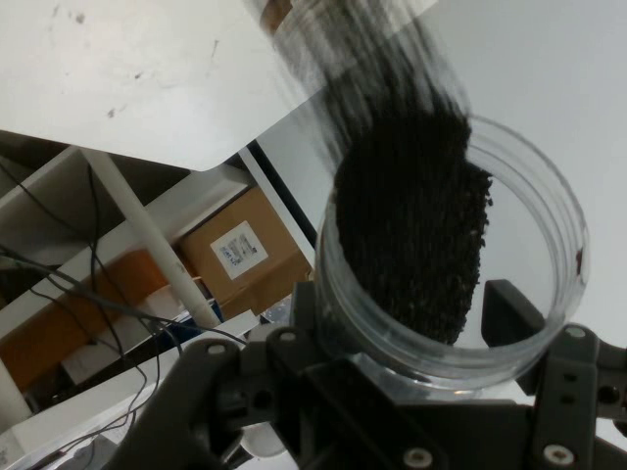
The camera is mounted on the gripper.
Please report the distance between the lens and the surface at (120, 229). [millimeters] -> about 1175mm
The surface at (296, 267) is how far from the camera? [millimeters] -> about 1259mm
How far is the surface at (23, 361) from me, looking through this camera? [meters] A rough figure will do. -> about 1.21m
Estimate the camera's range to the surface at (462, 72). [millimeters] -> about 811mm
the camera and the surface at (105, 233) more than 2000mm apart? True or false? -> false
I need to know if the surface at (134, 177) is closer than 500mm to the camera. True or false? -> false
